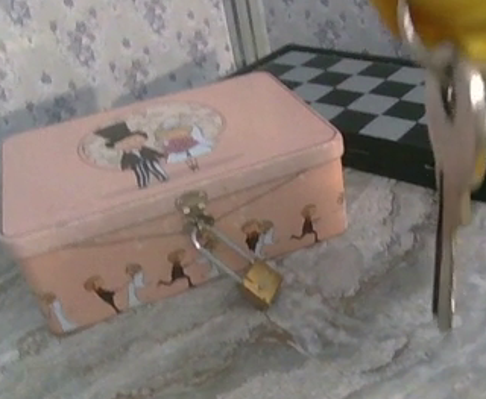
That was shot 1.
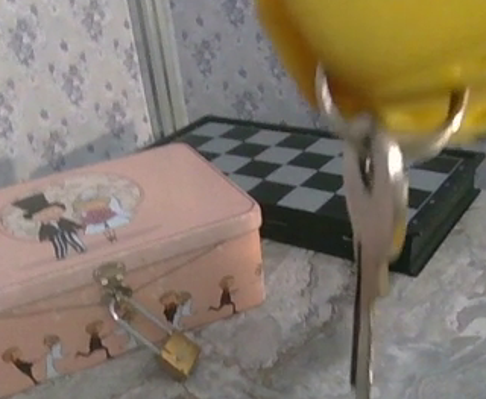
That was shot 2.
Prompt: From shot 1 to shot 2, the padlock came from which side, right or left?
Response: Right.

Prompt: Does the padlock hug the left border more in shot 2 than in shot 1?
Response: Yes.

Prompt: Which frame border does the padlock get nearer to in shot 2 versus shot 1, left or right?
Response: Left.

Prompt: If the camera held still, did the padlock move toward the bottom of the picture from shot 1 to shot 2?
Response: Yes.

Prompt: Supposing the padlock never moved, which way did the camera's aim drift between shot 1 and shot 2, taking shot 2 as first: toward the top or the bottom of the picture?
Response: The bottom.

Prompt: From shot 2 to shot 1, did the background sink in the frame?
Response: No.

